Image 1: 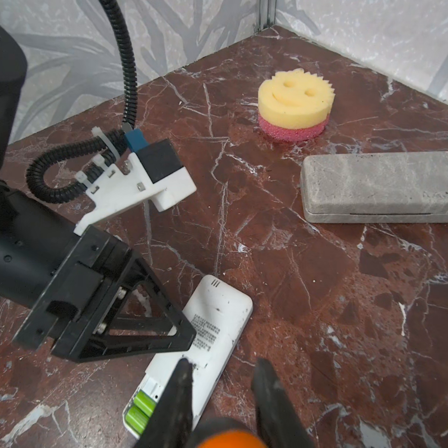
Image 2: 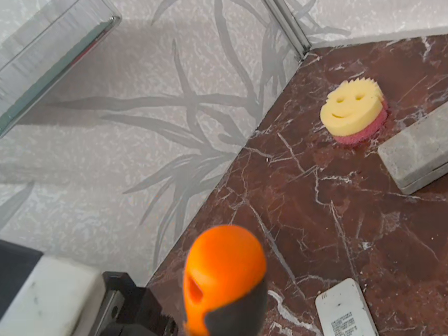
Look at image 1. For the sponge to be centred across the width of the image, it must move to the left.
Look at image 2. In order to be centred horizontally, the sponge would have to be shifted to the left.
